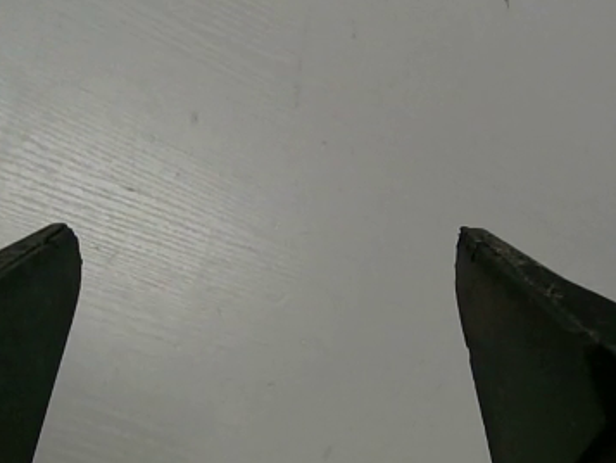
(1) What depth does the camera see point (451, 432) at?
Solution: Approximately 41 centimeters.
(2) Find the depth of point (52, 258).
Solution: Approximately 13 centimeters.
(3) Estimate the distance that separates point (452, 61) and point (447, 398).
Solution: Approximately 21 centimeters.
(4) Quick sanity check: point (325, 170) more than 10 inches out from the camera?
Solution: Yep.
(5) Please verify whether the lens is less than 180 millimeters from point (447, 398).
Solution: Nope.
